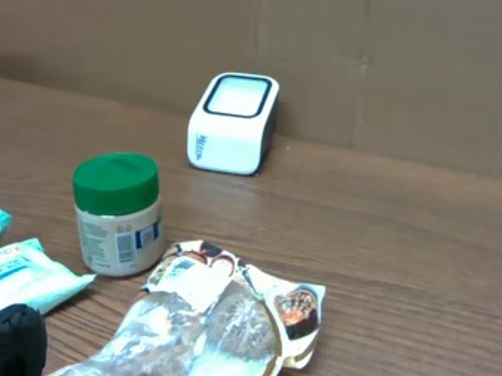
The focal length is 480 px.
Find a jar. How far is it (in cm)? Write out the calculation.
Position in the image: (115, 179)
Edge pixels: (114, 153), (122, 275)
Size in pixels = √((122 − 114)² + (275 − 153)²) = 122 px
Actual size ≈ 9.9 cm
Depth = focal length × actual size ÷ size in pixels = 480 × 9.9 ÷ 122 = 39.0 cm
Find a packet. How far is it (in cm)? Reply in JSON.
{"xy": [12, 275], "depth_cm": 34.5}
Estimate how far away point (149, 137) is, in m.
0.66
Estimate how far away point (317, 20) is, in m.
0.61
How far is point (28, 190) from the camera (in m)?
0.51
